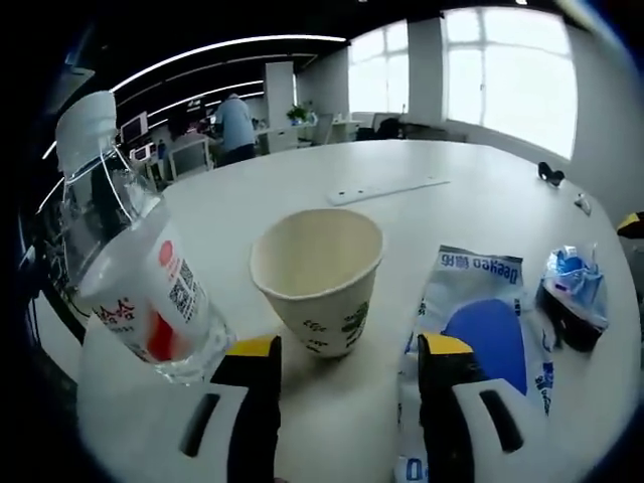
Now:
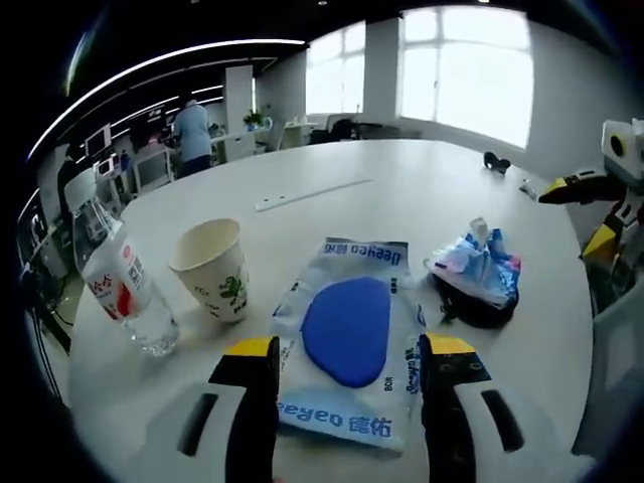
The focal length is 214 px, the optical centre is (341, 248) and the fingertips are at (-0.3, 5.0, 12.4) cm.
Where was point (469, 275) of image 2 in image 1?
[582, 298]
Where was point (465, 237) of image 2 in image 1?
[557, 255]
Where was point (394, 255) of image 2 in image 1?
[513, 272]
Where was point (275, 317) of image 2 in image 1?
[408, 353]
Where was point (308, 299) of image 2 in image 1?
[441, 326]
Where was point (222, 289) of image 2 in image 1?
[348, 321]
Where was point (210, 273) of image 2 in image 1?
[339, 301]
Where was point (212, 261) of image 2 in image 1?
[352, 284]
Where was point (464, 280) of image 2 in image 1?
[577, 303]
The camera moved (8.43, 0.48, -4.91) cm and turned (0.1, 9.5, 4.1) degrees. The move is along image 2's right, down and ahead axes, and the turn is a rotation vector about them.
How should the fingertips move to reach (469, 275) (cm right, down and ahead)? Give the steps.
Same point in image 1: (582, 298)
Lens distortion: too large to triangulate
Depth ≈ 17.6 cm
Right of the camera ≈ 12.1 cm
Down from the camera ≈ 2.6 cm
Offset = (right, down, depth) − fingertips = (12.1, 2.6, 17.6) − (-0.3, 5.0, 12.4) = (12.4, -2.4, 5.2) cm
Is that point where the fingertips would close? no
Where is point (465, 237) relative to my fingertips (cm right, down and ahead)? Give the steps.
Same point in image 1: (557, 255)
Lens distortion: too large to triangulate
Depth ≈ 27.4 cm
Right of the camera ≈ 18.0 cm
Down from the camera ≈ -1.5 cm
Offset = (right, down, depth) − fingertips = (18.0, -1.5, 27.4) − (-0.3, 5.0, 12.4) = (18.3, -6.5, 15.0) cm
Is that point where the fingertips would close? no
